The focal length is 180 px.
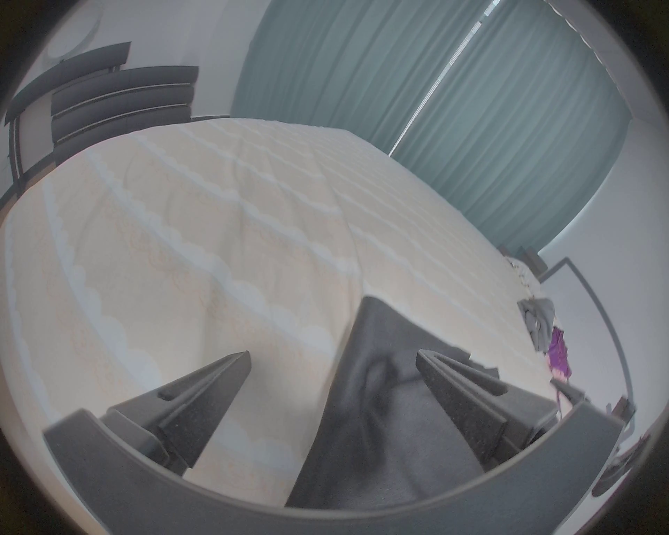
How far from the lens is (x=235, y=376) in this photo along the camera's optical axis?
0.073 metres

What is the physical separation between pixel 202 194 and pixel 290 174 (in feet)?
0.431

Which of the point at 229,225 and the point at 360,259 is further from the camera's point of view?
the point at 360,259

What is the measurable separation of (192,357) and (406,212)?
0.413 meters

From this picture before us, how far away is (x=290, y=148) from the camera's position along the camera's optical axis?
31.6 centimetres

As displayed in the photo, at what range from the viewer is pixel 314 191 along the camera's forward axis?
0.783ft

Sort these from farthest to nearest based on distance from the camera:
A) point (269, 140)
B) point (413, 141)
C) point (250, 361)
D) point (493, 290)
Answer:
point (413, 141) > point (493, 290) > point (269, 140) > point (250, 361)

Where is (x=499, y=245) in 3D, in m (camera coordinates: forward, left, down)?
(1.289, -1.531, -0.200)

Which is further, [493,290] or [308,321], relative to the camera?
[493,290]

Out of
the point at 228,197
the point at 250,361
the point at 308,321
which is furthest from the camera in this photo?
the point at 228,197

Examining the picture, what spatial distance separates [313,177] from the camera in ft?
0.872

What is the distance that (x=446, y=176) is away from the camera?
1.157 m

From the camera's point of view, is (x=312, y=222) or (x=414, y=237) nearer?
(x=312, y=222)

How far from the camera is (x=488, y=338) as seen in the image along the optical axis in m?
0.233

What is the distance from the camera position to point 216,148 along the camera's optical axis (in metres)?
0.206

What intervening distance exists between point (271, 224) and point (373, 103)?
1.460 meters

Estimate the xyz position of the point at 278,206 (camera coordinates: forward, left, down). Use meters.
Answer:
(0.185, 0.059, -0.065)

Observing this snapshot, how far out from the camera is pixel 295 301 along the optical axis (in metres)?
0.129

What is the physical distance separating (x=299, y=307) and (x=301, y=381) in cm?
5.1

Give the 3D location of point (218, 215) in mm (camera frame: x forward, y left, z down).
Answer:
(141, 101, -46)

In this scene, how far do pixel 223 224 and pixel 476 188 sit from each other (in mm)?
1664

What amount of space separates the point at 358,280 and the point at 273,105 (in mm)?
1852

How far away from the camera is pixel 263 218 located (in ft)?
0.538
